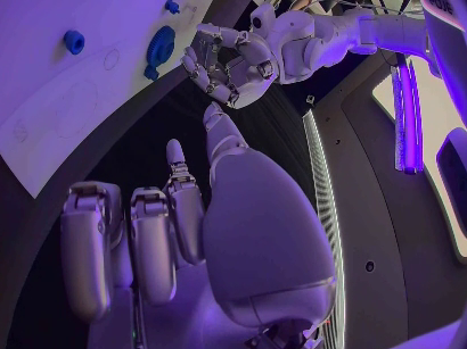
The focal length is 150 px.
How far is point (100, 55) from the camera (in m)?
0.12
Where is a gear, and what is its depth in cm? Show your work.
Position in the image: (160, 49)
Opposite edges: (152, 64), (171, 27)
Size in the image = √((171 − 152)² + (64 − 27)²) = 42 px
Real size ≈ 5.9 cm
Depth = focal length × real size ÷ size in the image = 150 × 5.9 ÷ 42 = 21.1 cm
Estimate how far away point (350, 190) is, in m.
1.29
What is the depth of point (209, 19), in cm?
32.7
